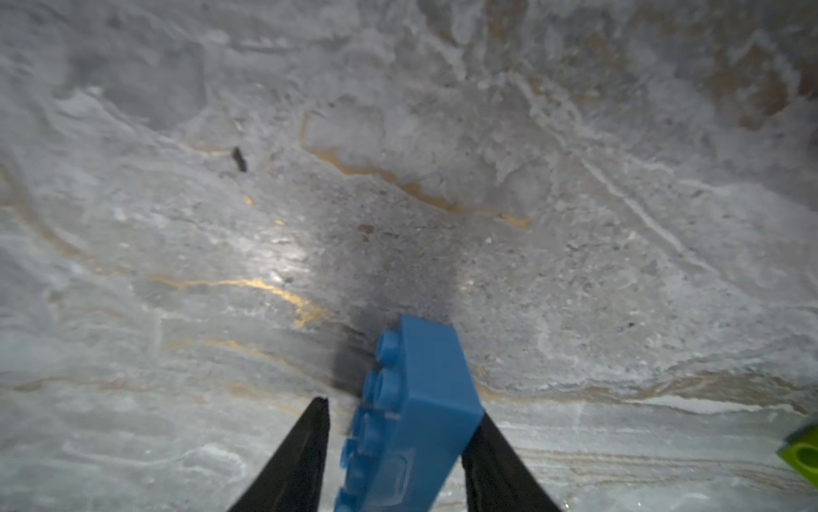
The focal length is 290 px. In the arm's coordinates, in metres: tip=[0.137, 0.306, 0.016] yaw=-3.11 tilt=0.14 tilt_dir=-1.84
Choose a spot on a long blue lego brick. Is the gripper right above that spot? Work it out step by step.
Long blue lego brick: pixel (416, 398)
Going straight down, the gripper lands at: (398, 414)
Offset right in the image ~ 0.003 m
Offset up in the image ~ 0.025 m
Image right, in the arm's axes = (cos(yaw), sin(yaw)) = (cos(-3.11), sin(-3.11)) = (-1.000, -0.032)
Image up, in the arm's axes = (-sin(yaw), cos(yaw)) = (0.032, -1.000)
Move = offset right * image right + offset up * image up = 0.003 * (-1.000, -0.032) + 0.025 * (0.032, -1.000) = (-0.002, -0.025) m
New position = tip + move = (0.137, 0.306) + (-0.002, -0.025) = (0.135, 0.281) m
Length of the move = sqrt((-0.002)**2 + (-0.025)**2) = 0.025 m
Lined up (within 0.02 m)? 0.025 >= 0.02, so no
